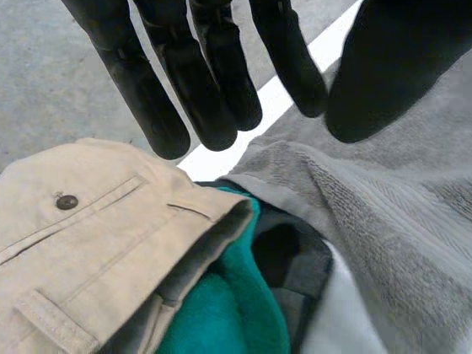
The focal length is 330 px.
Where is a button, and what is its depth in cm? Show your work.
Position in the image: (67, 201)
Endpoints: (56, 202), (77, 202)
Size in the image = 77 - 56 = 21 px
Real size ≈ 1.7 cm
Depth = focal length * real size / size in the image = 330 * 1.7 / 21 = 26.7 cm
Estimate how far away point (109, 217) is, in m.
0.266
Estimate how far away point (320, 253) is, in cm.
26.9
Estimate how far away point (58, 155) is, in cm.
31.5
